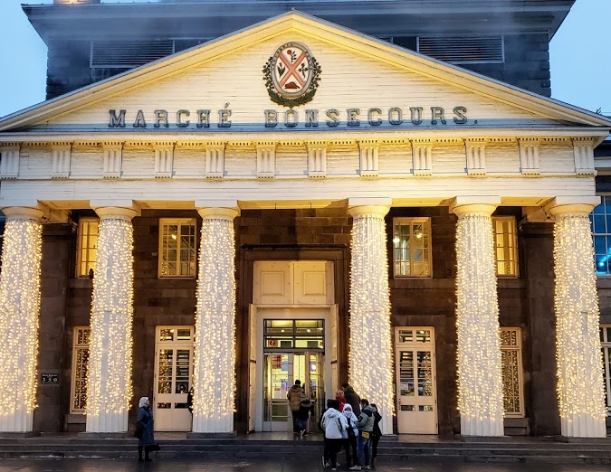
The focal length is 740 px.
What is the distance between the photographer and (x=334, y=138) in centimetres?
2221

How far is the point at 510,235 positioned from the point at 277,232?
8.22m

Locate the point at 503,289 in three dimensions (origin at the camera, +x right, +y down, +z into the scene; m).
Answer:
(6.84, 1.88, 25.71)

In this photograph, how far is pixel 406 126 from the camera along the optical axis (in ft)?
73.4

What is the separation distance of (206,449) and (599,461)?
1054 centimetres

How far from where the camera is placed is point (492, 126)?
879 inches

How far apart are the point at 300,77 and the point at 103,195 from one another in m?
7.00

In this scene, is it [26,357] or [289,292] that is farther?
[289,292]

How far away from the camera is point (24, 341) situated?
21492 mm

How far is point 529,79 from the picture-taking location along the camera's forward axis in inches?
1092

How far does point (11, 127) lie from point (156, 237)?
6056 millimetres

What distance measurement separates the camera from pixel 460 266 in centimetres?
2223

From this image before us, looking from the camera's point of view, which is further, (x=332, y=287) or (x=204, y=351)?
(x=332, y=287)

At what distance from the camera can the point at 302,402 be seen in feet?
77.3

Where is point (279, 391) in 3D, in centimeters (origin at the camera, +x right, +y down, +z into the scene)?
(-91, 537, 2517)

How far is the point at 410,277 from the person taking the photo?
25.7m

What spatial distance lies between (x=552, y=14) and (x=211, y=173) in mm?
14882

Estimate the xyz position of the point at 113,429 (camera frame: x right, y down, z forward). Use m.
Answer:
(-5.59, 5.66, 20.97)

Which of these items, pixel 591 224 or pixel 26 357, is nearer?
pixel 26 357

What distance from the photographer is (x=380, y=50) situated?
74.5ft

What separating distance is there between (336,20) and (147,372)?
15018 mm
